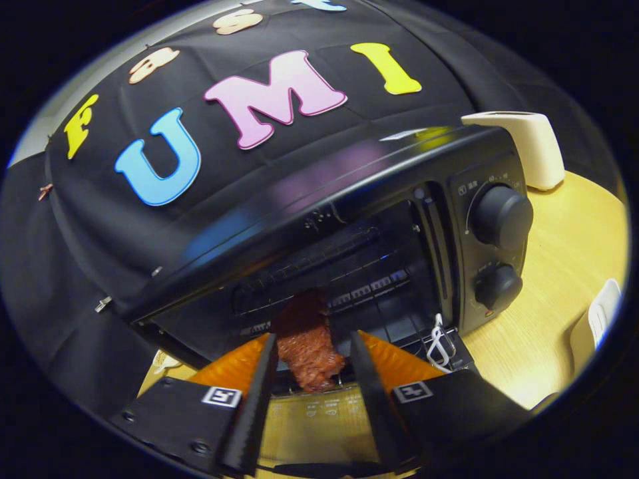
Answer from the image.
1. How far is the food at 309,349 from me, looking through this camera?
About 13.8cm.
2. I'd like the distance from the camera to the spot at 318,317.
About 16.5cm.
3. How far from the spot at 349,225 is the food at 309,349?
About 11.2cm.
4. Work out how far the spot at 210,205 is from the camera's viewpoint.
About 59.5cm.
5. Please report the distance between the lens and the spot at 349,225.
About 8.6cm.
6. How far back from the lens is the spot at 480,236?
About 9.2cm.
